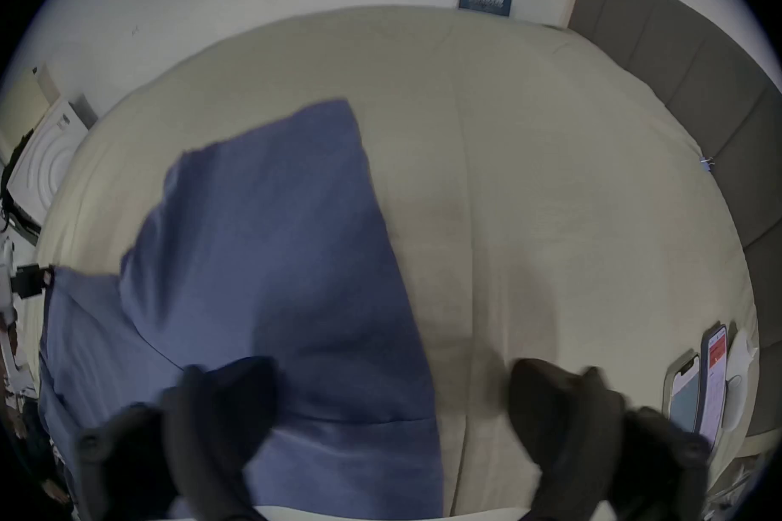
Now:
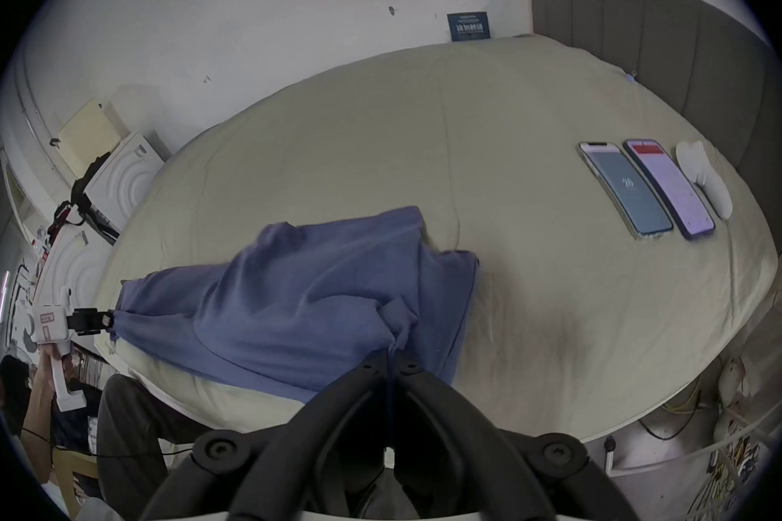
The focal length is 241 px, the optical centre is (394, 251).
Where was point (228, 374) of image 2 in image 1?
moved
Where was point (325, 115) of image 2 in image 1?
[211, 134]
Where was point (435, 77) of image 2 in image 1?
[447, 74]
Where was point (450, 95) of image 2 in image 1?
[487, 151]
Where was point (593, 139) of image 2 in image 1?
[683, 348]
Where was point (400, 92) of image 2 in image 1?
[367, 98]
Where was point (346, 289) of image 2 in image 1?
moved
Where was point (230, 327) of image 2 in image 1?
moved
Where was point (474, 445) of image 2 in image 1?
on the gripper
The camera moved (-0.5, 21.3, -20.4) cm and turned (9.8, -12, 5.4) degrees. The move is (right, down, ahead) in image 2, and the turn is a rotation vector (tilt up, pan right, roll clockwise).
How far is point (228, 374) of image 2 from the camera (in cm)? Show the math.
Match in image 1: it moved, so can't triangulate
Estimated depth ≈ 16.0 cm
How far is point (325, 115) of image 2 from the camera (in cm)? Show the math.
Match in image 1: (211, 134)
Lens distortion: too large to triangulate
Estimated depth ≈ 42.9 cm
